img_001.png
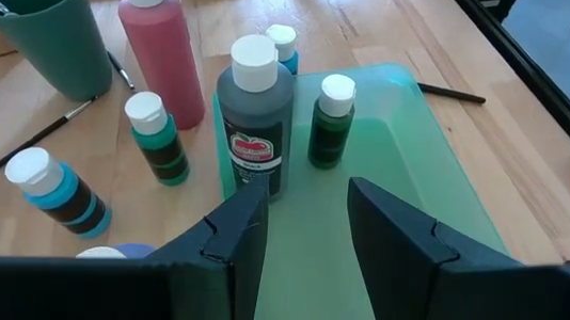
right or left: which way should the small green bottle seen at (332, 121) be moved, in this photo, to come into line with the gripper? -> left
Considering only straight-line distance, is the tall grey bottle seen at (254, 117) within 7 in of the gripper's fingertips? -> Yes.
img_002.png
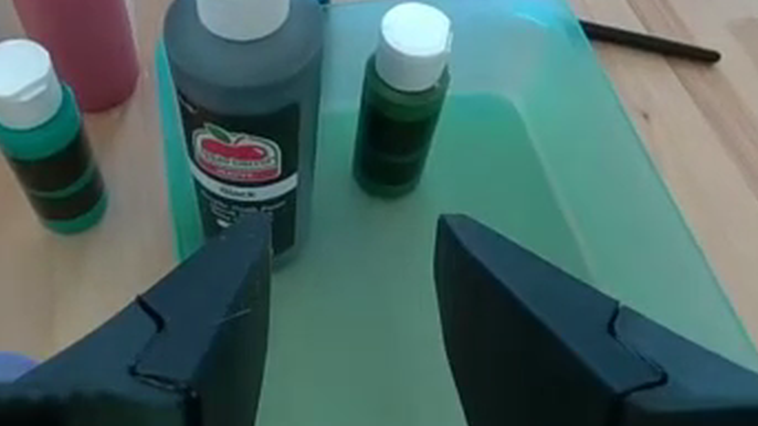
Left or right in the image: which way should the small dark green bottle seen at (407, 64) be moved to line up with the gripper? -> left
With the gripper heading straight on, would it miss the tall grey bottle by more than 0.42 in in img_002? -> Yes.
